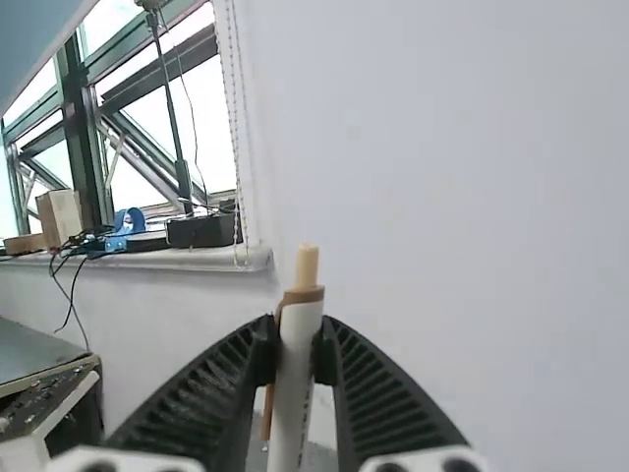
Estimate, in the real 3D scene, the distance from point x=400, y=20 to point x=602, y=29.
About 18.5 cm.

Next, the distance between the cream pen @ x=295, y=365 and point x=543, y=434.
About 37.0 cm.

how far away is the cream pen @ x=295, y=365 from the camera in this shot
About 12.5 cm.

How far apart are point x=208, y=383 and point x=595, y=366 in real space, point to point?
About 37.0 cm.

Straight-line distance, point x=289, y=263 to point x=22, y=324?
About 154.0 cm.

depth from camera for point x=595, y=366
About 36.2 cm.

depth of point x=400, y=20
About 44.4 cm.

